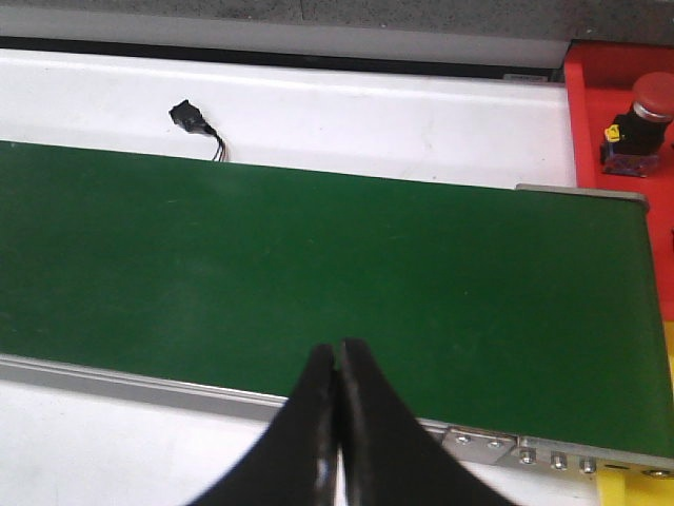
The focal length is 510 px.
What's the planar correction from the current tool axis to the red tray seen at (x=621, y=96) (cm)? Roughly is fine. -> About 25 cm right and 3 cm up.
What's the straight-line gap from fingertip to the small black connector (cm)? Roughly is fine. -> Something like 39 cm.
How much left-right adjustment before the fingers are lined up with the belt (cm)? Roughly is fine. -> Roughly 4 cm left for the belt.
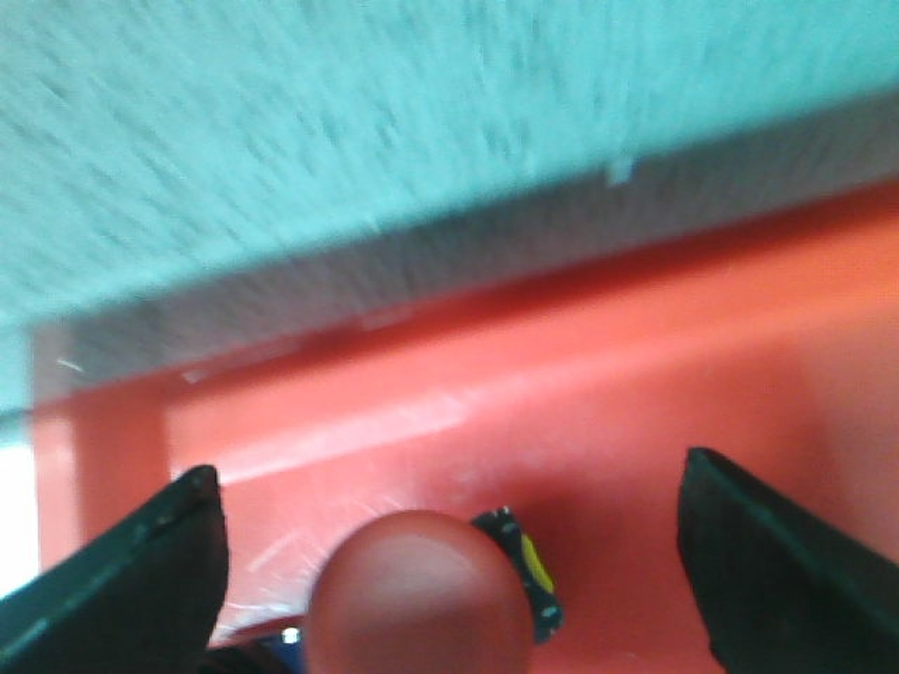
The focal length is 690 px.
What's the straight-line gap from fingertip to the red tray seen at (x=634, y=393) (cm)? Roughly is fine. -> Something like 8 cm.
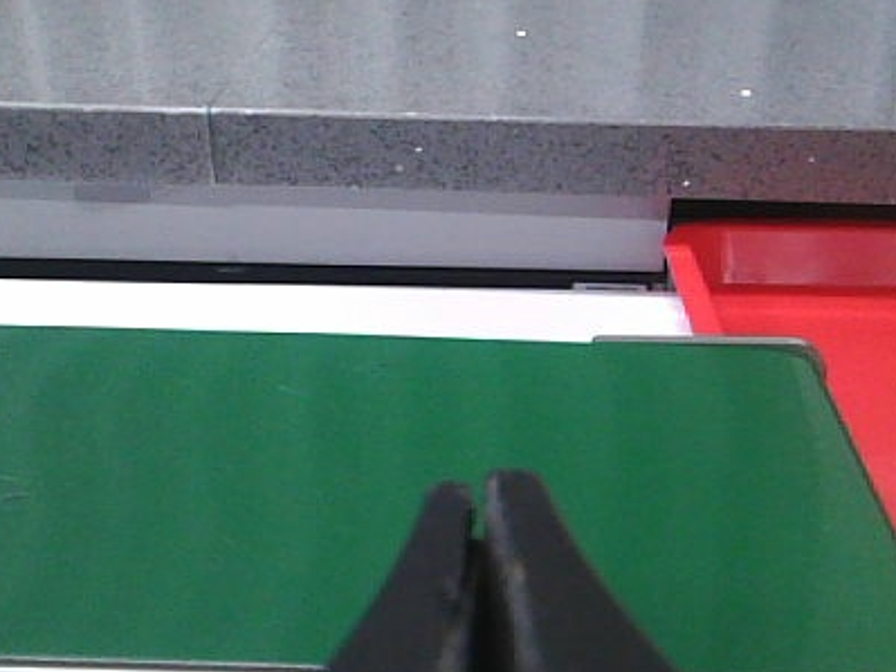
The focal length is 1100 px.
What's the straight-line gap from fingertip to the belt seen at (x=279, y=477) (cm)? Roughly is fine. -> Something like 20 cm.
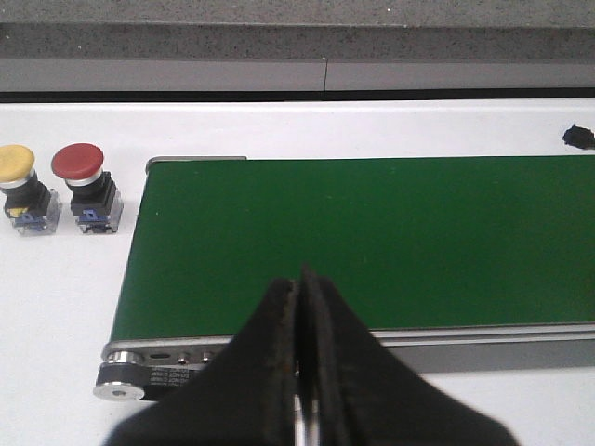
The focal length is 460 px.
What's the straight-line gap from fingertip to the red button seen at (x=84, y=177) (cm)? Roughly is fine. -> Something like 29 cm.
